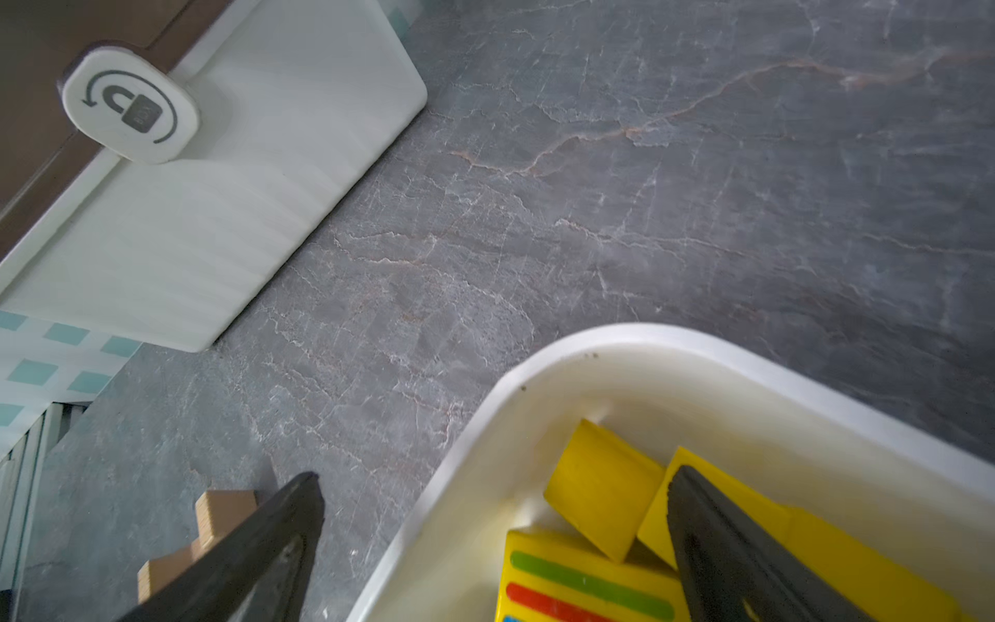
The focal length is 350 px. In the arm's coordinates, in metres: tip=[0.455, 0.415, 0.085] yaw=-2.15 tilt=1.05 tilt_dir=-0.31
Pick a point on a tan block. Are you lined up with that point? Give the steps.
Tan block: at (223, 508)
Spot straight below the gripper: (557, 507)
Gap right in the picture ≈ -0.194 m
Gap up in the picture ≈ -0.001 m
Picture right, in the arm's axes = (cos(yaw), sin(yaw)) = (cos(-2.15), sin(-2.15)) = (-0.547, -0.837)
Picture up, in the arm's axes = (-sin(yaw), cos(yaw)) = (0.837, -0.547)
Move = gap right · picture right + gap up · picture up = -0.194 · (-0.547, -0.837) + (-0.001) · (0.837, -0.547) = (0.105, 0.163) m
Target = tip + move = (0.455, 0.415) + (0.105, 0.163) = (0.560, 0.578) m
Distance to move = √(0.105² + 0.163²) = 0.194 m
Lined up (within 0.02 m)? 0.194 ≥ 0.02, so no
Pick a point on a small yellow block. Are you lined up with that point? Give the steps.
Small yellow block: at (606, 480)
Spot straight below the gripper: (557, 507)
Gap right in the picture ≈ 0.027 m
Gap up in the picture ≈ 0.007 m
Picture right, in the arm's axes = (cos(yaw), sin(yaw)) = (cos(-2.15), sin(-2.15)) = (-0.547, -0.837)
Picture up, in the arm's axes = (-sin(yaw), cos(yaw)) = (0.837, -0.547)
Move = gap right · picture right + gap up · picture up = 0.027 · (-0.547, -0.837) + 0.007 · (0.837, -0.547) = (-0.009, -0.026) m
Target = tip + move = (0.455, 0.415) + (-0.009, -0.026) = (0.446, 0.389) m
Distance to move = √((-0.009)² + (-0.026)²) = 0.028 m
Lined up (within 0.02 m)? 0.028 ≥ 0.02, so no
